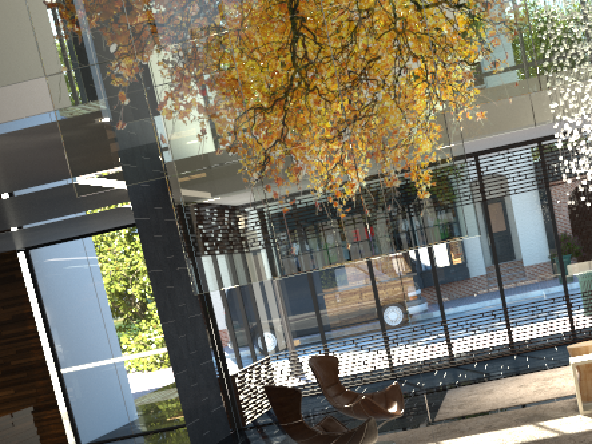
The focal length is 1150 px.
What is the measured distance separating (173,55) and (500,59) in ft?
4.99

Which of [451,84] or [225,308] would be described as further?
[225,308]

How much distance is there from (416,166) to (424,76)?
397 millimetres

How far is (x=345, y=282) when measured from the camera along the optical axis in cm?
653

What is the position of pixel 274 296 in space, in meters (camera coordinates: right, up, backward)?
(-0.12, -0.42, -6.61)

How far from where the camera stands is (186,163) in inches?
226

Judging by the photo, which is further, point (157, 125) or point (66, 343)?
point (66, 343)

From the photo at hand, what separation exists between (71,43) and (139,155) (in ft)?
1.93

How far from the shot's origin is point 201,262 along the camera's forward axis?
226 inches

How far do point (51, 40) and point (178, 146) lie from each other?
2.48ft

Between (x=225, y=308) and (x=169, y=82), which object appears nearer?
(x=169, y=82)

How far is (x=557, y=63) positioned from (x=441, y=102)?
0.55 meters

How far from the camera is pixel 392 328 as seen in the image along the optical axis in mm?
6483

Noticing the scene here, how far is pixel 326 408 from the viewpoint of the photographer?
6.55 meters

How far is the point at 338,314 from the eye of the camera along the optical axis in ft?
21.4

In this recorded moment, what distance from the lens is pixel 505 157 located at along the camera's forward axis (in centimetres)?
638

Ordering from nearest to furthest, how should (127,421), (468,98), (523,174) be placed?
(468,98) → (523,174) → (127,421)

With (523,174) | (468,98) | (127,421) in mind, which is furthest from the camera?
(127,421)

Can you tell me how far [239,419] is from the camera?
6.64 metres

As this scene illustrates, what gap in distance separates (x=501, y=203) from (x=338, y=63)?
1.33 metres

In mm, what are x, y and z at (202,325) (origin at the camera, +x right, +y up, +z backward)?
(-533, -591, -6687)

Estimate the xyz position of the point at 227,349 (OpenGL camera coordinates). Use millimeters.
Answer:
(-392, -724, -6660)

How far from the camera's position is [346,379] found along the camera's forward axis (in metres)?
6.53
